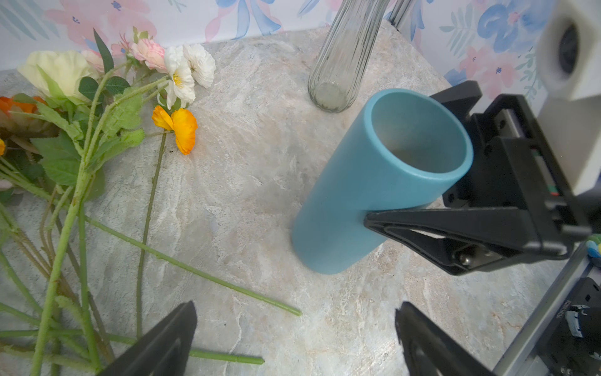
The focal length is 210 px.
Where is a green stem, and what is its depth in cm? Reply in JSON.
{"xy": [92, 222], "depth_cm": 24.4}
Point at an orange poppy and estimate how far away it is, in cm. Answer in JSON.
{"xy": [180, 123], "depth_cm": 31.2}
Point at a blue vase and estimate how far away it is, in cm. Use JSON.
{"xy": [378, 169], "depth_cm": 12.5}
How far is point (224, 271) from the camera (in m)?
0.27
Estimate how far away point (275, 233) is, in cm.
30.7
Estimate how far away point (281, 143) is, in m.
0.38
